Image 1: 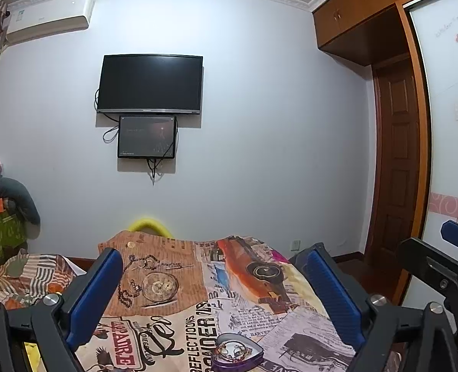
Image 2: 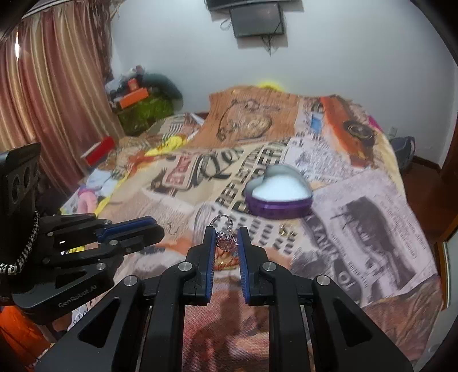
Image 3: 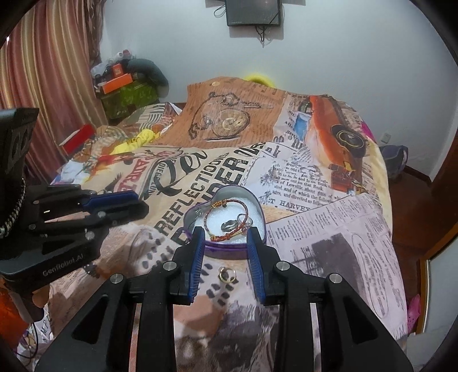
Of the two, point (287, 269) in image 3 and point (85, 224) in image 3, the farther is point (85, 224) in image 3.
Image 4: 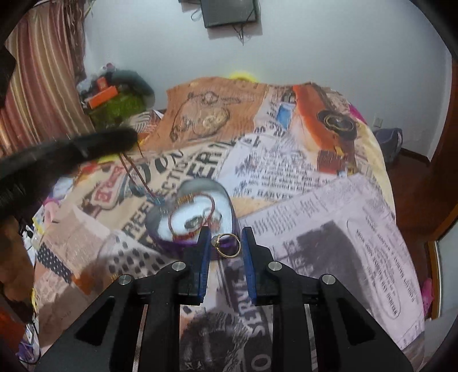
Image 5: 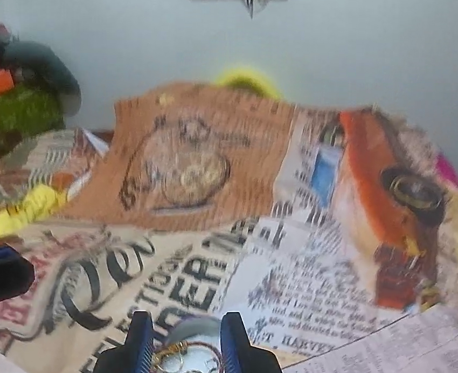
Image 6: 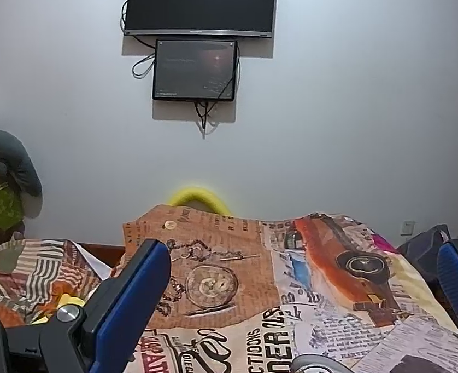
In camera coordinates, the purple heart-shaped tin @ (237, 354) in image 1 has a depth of 0.36 m.
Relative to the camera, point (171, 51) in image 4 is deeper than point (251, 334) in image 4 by 1.02 m.
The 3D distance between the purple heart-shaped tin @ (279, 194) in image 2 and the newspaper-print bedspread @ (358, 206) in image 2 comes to 0.14 m.
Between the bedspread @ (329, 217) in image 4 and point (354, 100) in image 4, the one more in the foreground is the bedspread @ (329, 217) in image 4.
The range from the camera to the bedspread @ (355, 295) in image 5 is 0.30 m.
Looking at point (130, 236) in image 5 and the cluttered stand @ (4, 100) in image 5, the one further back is the cluttered stand @ (4, 100) in image 5.
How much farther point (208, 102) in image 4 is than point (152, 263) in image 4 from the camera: 0.40 m.
